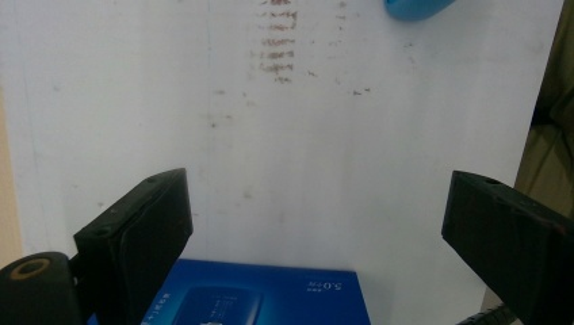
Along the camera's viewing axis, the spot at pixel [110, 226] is 6.2cm out.
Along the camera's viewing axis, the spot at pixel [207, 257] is 31.4cm out.
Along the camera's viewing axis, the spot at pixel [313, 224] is 30.0cm out.
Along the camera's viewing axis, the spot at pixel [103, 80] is 27.7cm out.
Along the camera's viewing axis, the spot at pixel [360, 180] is 28.8cm out.
